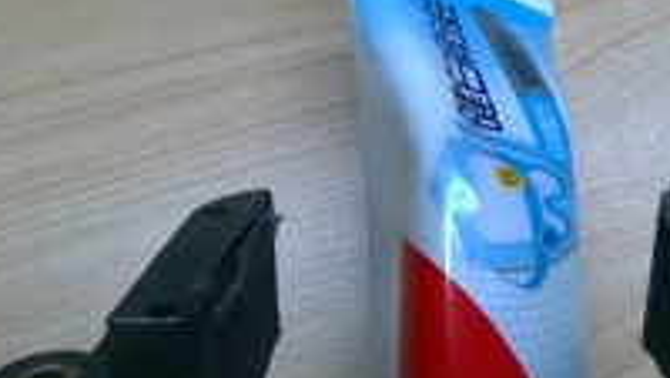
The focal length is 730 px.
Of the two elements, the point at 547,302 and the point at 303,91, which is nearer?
the point at 547,302

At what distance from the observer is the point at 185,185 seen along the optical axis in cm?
16.7

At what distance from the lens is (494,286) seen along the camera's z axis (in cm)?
11.0

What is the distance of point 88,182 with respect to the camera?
170mm

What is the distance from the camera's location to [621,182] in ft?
0.51

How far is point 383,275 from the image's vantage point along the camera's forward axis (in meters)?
0.13

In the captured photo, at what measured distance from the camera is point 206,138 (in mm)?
171

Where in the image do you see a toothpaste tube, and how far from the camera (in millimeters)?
(474, 306), 109 millimeters

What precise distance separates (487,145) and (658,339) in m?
0.04

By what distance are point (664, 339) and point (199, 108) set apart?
0.12 m

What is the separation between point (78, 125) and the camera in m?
0.18

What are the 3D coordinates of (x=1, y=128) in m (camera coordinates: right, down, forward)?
(-0.078, -0.014, 0.179)

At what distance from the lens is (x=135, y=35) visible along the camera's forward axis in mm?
185

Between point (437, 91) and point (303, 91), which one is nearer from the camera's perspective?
point (437, 91)

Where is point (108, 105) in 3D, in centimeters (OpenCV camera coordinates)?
(-5.3, -2.0, 17.8)

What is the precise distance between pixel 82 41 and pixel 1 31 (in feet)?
0.07

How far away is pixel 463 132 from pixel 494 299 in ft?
0.10
